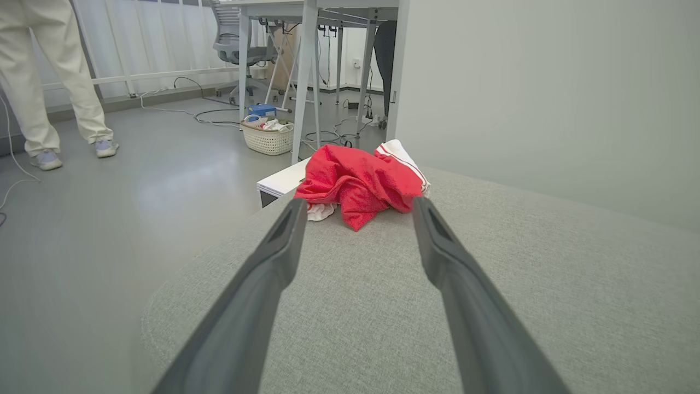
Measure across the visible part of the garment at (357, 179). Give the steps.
Physical size ~ 11.5 cm
Edge pixels: (346, 147), (372, 218)
Size in the image = sqrt((372 - 346)**2 + (218 - 147)**2) = 76 px
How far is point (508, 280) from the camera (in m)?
0.28
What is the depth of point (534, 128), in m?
0.63
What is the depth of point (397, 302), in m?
0.26
